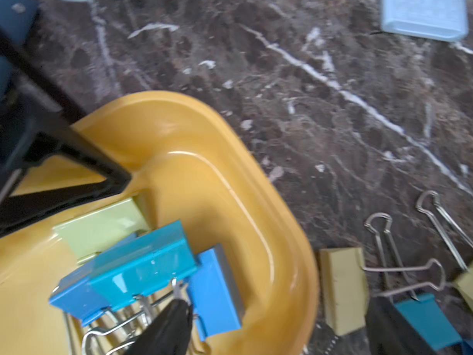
Sideways bump of the binder clips with the gripper: leading edge is right or left, camera view?
(a) left
(b) right
Answer:
a
If the next step is backing off from the binder clips, which way, left or right in the camera image, should the gripper head?
(a) left
(b) right
Answer:
b
In the camera's view, would moving the gripper a little to the right bring it sideways nearer to the teal clip?
(a) yes
(b) no
Answer:
a
Camera's-eye view: which sideways move, right or left, would carry the gripper clear of the teal clip?
(a) right
(b) left
Answer:
b
